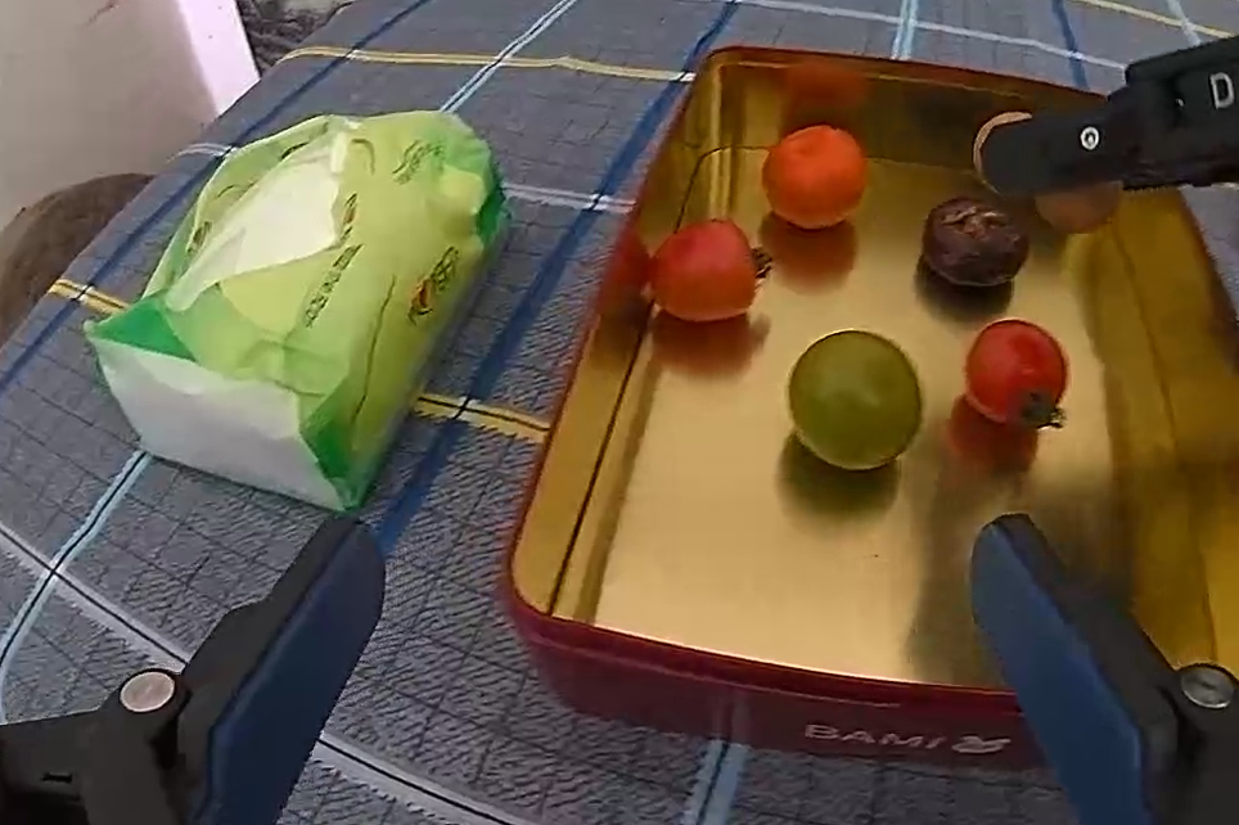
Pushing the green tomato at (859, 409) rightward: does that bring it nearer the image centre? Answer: No.
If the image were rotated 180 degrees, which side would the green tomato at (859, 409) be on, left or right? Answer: Left.
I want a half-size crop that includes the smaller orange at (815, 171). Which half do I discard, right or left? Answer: Left.
